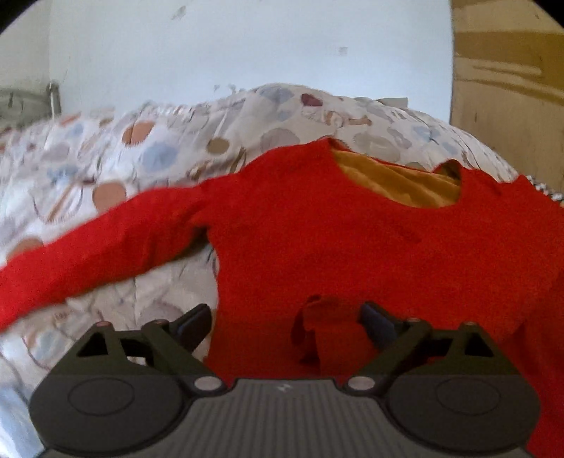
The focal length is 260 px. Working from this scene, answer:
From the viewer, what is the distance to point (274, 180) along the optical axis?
25.2cm

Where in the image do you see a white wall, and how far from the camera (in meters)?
(247,53), 0.977 meters

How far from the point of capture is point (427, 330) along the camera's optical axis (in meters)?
0.085

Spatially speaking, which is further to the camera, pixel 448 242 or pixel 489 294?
pixel 448 242

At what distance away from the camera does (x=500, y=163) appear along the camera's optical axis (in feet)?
1.197

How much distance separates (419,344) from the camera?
7.7 cm

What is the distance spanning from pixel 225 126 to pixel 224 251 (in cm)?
27.5

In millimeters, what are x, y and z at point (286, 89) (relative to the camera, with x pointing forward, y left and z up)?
(438, -3, 295)

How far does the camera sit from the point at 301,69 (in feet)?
3.364

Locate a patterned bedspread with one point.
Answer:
(159, 155)

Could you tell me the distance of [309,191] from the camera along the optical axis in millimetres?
237

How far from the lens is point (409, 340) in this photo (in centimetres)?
7.9

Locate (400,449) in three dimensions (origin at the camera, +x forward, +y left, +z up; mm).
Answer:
(35, -22, -40)

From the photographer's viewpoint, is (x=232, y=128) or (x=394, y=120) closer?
(x=232, y=128)

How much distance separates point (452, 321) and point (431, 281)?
33mm

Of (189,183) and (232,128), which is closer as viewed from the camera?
(189,183)

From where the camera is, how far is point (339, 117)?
1.299 ft

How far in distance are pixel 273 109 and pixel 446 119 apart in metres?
1.226

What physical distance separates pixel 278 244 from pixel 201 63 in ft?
4.114

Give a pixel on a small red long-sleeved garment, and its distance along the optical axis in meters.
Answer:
(335,240), 0.187 meters
